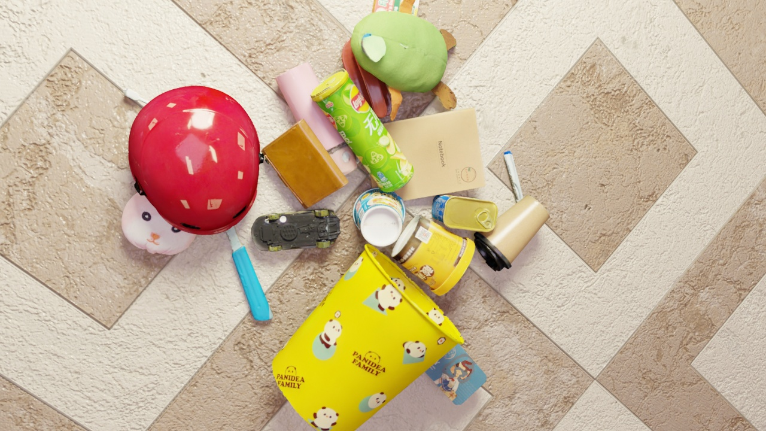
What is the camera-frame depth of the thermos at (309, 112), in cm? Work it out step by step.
Opposite edges: (290, 69), (347, 174)
True span across the view ≈ 20.8 cm
Span in the image = √((347 - 290)² + (174 - 69)²) = 119 px
Focal length ≈ 550 px
Distance = focal length × true span / span in the image = 550 × 20.8 / 119 = 96.1 cm
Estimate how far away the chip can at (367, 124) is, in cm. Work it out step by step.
Opposite edges: (326, 79), (401, 188)
True span across the view ≈ 22.4 cm
Span in the image = √((401 - 326)² + (188 - 79)²) = 132 px
Distance = focal length × true span / span in the image = 550 × 22.4 / 132 = 93.3 cm
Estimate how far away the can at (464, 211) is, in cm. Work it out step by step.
Opposite edges: (432, 209), (497, 217)
True span across the view ≈ 12.2 cm
Span in the image = √((497 - 432)² + (217 - 209)²) = 65 px
Distance = focal length × true span / span in the image = 550 × 12.2 / 65 = 103.2 cm
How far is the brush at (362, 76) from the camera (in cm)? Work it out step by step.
Opposite edges: (342, 48), (390, 112)
True span across the view ≈ 13.9 cm
Span in the image = √((390 - 342)² + (112 - 48)²) = 80 px
Distance = focal length × true span / span in the image = 550 × 13.9 / 80 = 95.6 cm
